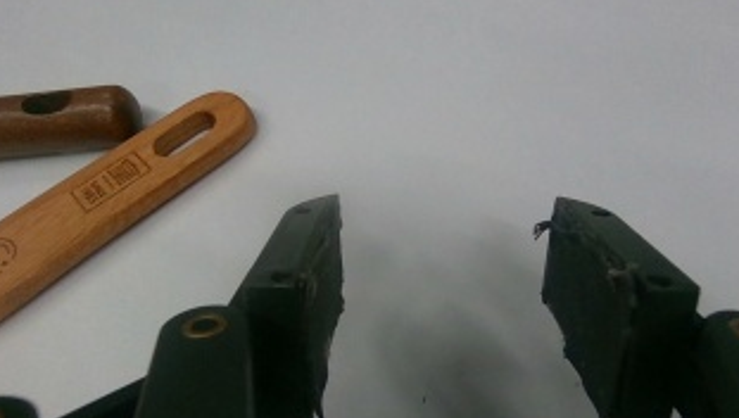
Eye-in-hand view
### how about point (269, 390), is it farther than 1 in from the camera
Answer yes or no.
Yes.

### Point (488, 414) closer than 2 in to the lens? Answer yes or no.
No.

### how far apart point (714, 295) and point (690, 290)
(Unit: inches) Number only.
2.8

### What distance separates point (110, 110) from the camera, in inches? Number only.
6.1

